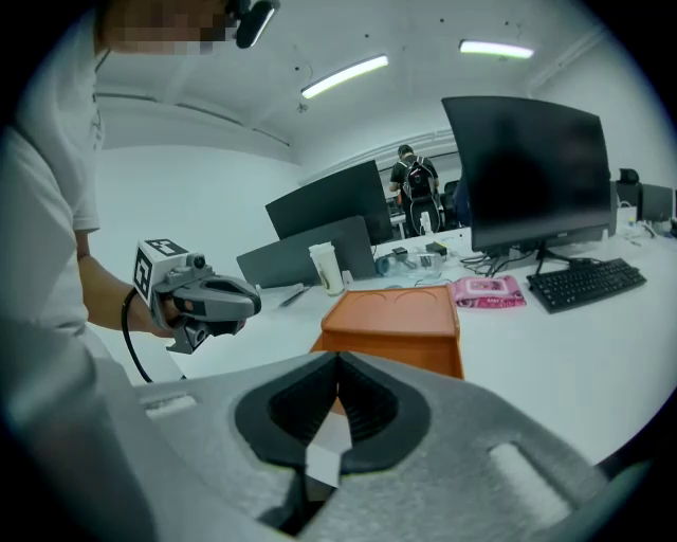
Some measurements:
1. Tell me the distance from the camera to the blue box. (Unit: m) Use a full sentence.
This image doesn't seem to have a blue box in it.
2. farther from camera: the spot at pixel (x=475, y=270) than the box?
Yep
